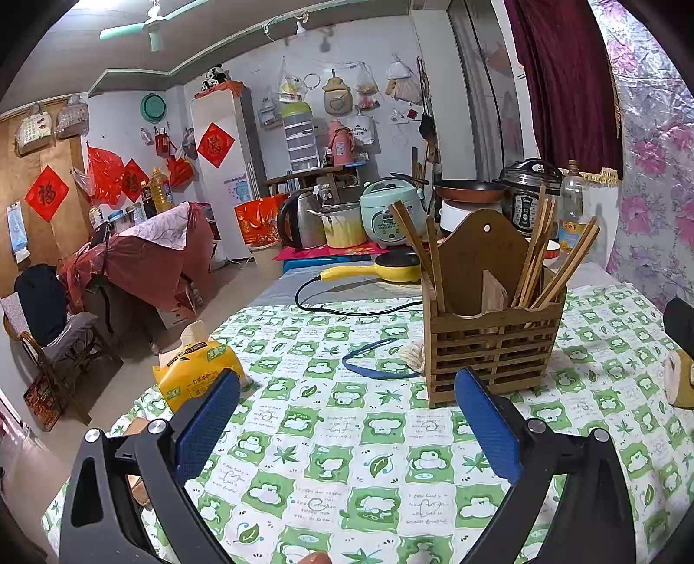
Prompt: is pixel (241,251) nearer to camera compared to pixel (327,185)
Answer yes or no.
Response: No

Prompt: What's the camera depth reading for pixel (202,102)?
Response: 1.68 meters

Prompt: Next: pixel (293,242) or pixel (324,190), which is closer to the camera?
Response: Pixel (293,242)

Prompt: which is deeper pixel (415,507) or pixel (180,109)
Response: Pixel (180,109)

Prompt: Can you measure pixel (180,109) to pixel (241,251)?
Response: 1.87 meters

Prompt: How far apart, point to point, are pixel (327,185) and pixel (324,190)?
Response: 0.04 meters

